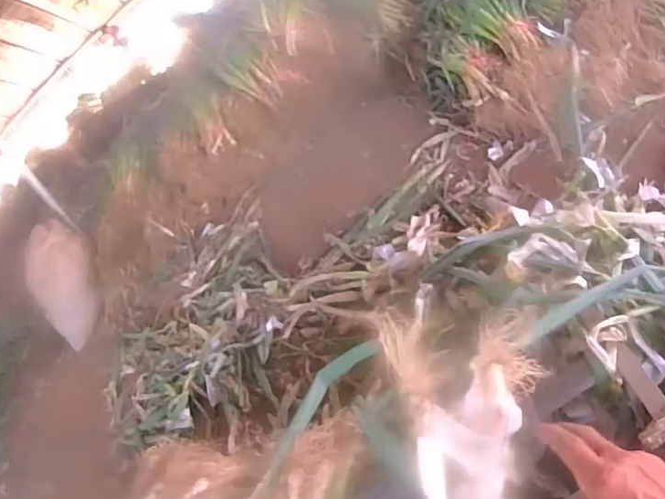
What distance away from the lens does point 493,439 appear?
0.487 metres

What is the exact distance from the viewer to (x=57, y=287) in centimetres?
256.7

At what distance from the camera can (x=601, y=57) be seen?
1384 mm

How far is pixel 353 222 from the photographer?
1.702 metres

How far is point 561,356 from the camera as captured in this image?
79.8cm

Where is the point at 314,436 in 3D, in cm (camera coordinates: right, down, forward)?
(-3.4, 27.1, 80.0)

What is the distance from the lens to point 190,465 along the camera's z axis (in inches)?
34.61

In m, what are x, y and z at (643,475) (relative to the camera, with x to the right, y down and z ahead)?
(0.218, 0.164, 0.337)

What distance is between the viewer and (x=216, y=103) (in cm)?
246.3

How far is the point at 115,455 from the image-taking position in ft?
5.946

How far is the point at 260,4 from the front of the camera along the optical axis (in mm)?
2358
